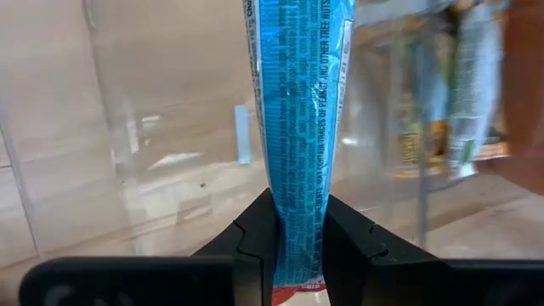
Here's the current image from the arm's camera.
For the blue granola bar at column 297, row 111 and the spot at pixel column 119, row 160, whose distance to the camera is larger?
The farther one is the spot at pixel column 119, row 160.
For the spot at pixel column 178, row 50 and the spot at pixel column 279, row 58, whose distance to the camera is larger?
The farther one is the spot at pixel column 178, row 50.
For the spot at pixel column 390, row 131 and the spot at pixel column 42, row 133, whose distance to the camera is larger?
The farther one is the spot at pixel column 390, row 131.
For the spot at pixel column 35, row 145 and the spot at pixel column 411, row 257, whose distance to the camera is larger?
The farther one is the spot at pixel column 35, row 145.
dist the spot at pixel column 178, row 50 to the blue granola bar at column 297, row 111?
15.4 cm
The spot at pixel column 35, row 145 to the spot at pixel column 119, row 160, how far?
approx 5.0 cm
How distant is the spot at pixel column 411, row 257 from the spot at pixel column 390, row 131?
21.7 cm or so.
